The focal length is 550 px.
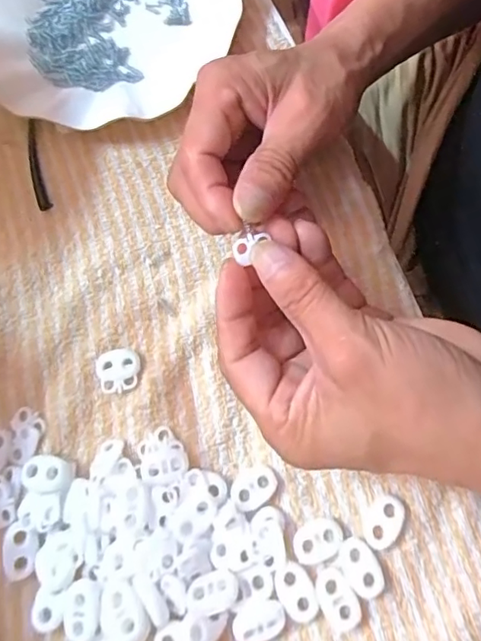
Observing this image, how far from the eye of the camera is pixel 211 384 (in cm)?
30.5

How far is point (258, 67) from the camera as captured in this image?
0.241 metres

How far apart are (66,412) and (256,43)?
0.821ft

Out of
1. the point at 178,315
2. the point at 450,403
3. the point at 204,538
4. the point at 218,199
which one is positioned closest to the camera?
the point at 450,403

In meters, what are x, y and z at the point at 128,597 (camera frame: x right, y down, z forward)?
(-0.047, 0.109, 0.281)

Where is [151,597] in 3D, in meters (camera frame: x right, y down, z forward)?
(-0.037, 0.111, 0.284)

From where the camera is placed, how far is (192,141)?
24.2 centimetres

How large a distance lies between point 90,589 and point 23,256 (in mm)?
164

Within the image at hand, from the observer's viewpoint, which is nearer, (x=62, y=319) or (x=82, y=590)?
(x=82, y=590)

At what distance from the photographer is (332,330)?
223 millimetres

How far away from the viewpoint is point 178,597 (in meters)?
0.285

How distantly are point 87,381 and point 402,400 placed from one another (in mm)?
167

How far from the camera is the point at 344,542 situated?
0.287 metres

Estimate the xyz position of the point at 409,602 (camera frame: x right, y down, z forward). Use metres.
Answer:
(0.074, 0.114, 0.284)

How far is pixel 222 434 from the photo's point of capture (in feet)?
0.987

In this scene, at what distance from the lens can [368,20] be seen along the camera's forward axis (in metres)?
0.275

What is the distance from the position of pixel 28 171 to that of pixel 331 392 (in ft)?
0.765

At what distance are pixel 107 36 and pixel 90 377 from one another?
0.743 feet

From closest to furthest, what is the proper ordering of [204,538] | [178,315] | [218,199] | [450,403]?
[450,403], [218,199], [204,538], [178,315]

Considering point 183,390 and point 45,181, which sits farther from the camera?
point 45,181

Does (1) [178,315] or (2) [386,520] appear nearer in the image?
(2) [386,520]

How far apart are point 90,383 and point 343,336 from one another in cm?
14.9

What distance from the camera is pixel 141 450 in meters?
0.300
